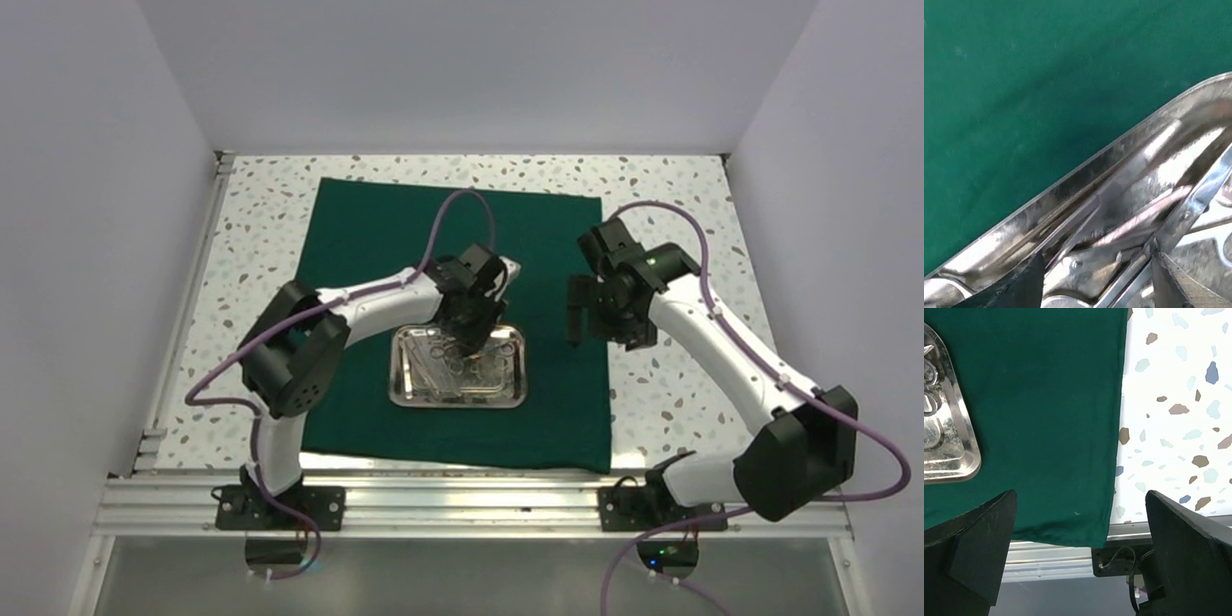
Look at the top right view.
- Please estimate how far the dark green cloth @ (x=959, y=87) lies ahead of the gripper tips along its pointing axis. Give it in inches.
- 1.3 in
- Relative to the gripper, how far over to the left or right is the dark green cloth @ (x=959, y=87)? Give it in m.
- left 0.048 m
